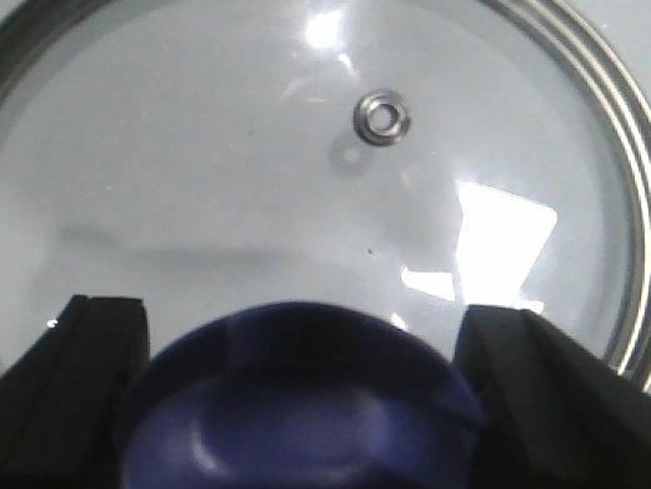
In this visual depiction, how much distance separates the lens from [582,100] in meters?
0.132

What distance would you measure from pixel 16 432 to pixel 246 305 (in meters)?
0.078

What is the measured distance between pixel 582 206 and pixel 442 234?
32 mm

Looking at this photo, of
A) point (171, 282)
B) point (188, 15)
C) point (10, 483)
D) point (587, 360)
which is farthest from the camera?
point (171, 282)

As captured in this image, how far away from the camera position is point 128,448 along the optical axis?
0.091 m

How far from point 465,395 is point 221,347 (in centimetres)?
3.7

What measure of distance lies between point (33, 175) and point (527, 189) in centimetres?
11.1

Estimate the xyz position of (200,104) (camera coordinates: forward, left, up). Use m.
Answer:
(0.129, 0.027, 0.030)

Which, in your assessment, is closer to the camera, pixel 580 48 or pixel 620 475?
pixel 620 475

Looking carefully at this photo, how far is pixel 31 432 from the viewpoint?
0.075m

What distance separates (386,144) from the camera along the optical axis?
135 mm

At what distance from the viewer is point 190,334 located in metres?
0.088

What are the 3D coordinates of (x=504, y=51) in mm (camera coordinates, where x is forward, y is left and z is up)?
(127, -37, 40)

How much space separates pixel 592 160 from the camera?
0.454ft

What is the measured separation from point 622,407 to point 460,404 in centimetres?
2.2

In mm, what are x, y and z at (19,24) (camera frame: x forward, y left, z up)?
(120, 62, 44)

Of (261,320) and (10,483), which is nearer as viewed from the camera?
(10,483)

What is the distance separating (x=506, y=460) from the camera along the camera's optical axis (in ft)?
0.279

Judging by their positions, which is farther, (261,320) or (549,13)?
(549,13)

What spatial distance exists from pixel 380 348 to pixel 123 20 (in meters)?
0.083

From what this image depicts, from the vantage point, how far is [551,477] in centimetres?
7.7

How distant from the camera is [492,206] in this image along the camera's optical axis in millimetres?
143

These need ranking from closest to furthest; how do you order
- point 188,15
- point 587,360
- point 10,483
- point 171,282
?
point 10,483 → point 587,360 → point 188,15 → point 171,282
